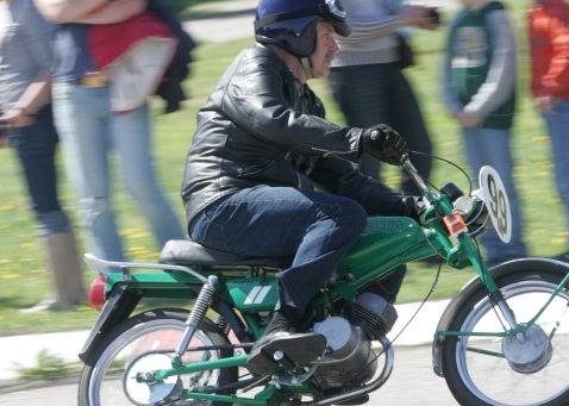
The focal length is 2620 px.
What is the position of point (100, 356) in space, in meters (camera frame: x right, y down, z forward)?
(-0.69, 0.58, 9.89)

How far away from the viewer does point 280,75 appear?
9.80 m

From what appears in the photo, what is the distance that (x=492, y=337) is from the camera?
977cm

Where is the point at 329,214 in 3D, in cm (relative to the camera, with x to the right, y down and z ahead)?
(16, 4, 965)

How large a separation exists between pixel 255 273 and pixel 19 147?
4.84 m

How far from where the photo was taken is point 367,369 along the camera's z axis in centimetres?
980

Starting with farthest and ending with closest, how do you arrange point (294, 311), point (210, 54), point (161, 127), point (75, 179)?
point (210, 54)
point (161, 127)
point (75, 179)
point (294, 311)

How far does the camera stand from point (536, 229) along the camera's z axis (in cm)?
1687

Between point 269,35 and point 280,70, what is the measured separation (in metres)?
0.19

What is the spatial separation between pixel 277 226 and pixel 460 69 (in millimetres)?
5273

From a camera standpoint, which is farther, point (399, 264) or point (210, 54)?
point (210, 54)

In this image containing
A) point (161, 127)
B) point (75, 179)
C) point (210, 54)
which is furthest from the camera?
point (210, 54)

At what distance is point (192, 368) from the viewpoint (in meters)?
9.83

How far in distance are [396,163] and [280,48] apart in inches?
34.6

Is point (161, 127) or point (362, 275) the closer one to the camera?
point (362, 275)

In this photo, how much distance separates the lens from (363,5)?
14497 mm

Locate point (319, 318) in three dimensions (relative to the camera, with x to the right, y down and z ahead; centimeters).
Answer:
(13, 43, 980)

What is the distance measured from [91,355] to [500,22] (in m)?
5.24

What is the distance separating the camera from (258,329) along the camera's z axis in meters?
10.00

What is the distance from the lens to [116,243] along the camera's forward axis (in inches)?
563

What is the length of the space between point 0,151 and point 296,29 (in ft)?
56.1

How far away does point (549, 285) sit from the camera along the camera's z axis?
973 cm

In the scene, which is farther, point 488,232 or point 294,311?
point 488,232
